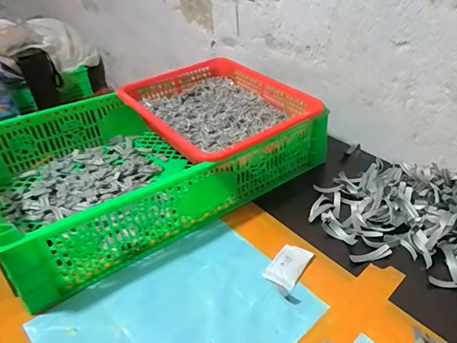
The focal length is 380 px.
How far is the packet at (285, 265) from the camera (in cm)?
46.4
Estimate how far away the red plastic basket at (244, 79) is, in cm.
64.2
